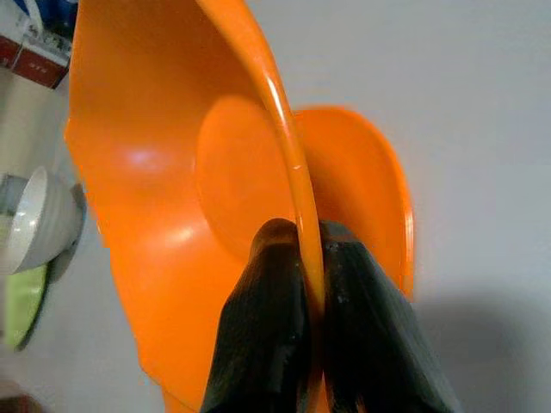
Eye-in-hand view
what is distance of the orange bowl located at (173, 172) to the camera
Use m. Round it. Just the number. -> 0.19
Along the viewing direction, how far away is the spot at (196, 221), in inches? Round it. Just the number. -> 8
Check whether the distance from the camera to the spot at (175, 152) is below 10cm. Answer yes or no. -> no
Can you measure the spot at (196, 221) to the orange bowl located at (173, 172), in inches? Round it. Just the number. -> 1
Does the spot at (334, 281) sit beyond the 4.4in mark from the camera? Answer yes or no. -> no
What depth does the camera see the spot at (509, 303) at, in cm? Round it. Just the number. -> 13
